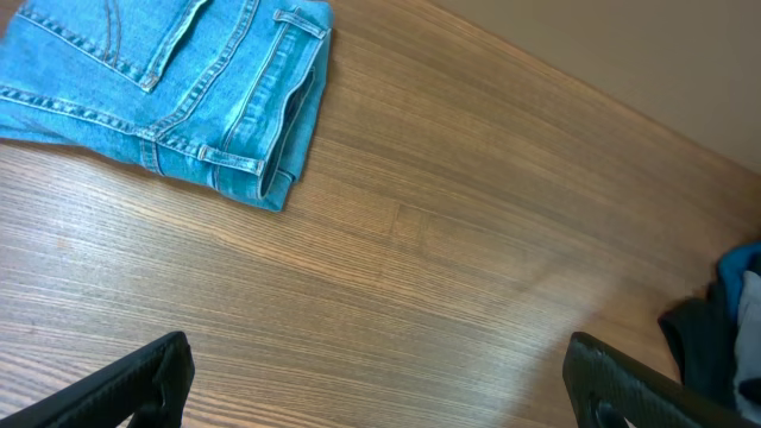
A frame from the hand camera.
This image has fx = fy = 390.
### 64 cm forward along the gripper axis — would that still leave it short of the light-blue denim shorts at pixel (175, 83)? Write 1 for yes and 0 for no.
0

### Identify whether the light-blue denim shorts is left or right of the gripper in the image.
left

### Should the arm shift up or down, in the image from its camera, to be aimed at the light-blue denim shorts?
up

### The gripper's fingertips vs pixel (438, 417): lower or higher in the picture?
higher

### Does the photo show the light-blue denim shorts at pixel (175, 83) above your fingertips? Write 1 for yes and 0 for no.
1

